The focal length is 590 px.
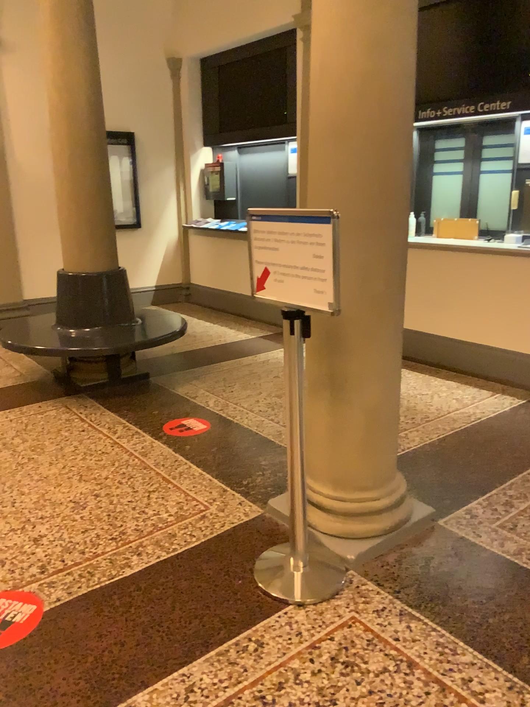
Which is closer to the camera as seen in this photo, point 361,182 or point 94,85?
point 361,182

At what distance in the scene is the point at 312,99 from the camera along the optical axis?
2.07 m

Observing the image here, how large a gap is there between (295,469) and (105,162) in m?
2.97

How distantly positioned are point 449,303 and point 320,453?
2.81 meters

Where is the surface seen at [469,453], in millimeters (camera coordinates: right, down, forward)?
(1132, 590, 3225)

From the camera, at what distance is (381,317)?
224 cm

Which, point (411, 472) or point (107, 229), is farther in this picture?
point (107, 229)

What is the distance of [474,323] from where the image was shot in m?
4.62

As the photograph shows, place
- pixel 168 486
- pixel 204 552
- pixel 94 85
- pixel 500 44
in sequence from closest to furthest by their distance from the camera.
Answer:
1. pixel 204 552
2. pixel 168 486
3. pixel 94 85
4. pixel 500 44

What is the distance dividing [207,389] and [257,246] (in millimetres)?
2423

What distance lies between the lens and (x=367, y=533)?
7.77ft

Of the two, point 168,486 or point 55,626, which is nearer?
point 55,626

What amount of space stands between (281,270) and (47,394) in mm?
2873

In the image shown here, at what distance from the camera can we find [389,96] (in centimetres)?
202

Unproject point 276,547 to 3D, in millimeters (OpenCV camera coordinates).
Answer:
(49, 808, 2354)

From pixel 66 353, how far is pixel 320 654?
2.75 m

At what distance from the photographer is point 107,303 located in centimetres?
433

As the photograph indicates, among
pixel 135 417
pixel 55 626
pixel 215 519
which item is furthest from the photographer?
pixel 135 417

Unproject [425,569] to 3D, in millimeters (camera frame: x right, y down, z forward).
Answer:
(619, 857, 2248)

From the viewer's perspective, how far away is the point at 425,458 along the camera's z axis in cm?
317

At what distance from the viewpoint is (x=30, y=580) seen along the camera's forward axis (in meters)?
2.21

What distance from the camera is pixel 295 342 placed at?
2277 millimetres

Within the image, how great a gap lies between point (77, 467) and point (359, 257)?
6.36 feet
